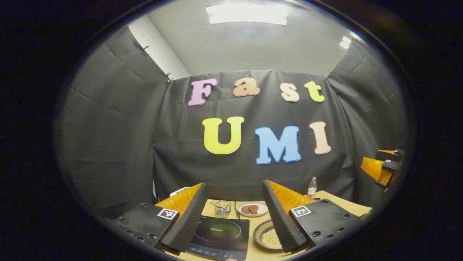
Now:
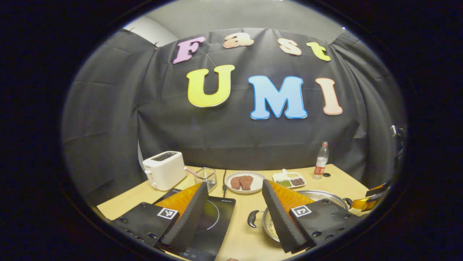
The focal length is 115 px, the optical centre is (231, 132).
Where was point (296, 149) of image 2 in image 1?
[292, 184]
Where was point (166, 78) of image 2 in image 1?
[182, 120]
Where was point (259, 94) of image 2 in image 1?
[263, 144]
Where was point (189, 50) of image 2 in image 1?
[203, 94]
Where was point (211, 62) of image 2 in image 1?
[223, 111]
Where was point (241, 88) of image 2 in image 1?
[249, 138]
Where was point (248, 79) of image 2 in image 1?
[254, 131]
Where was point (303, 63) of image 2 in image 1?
[300, 109]
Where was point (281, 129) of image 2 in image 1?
[280, 170]
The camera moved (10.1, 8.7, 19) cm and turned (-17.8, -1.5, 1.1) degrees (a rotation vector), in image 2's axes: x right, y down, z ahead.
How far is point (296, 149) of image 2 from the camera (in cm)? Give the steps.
Match in image 1: (292, 184)
Lens distortion: too large to triangulate
Depth ~ 61.8 cm
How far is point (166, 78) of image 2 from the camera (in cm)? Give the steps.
Match in image 1: (182, 120)
Lens distortion: too large to triangulate
Depth ~ 76.7 cm
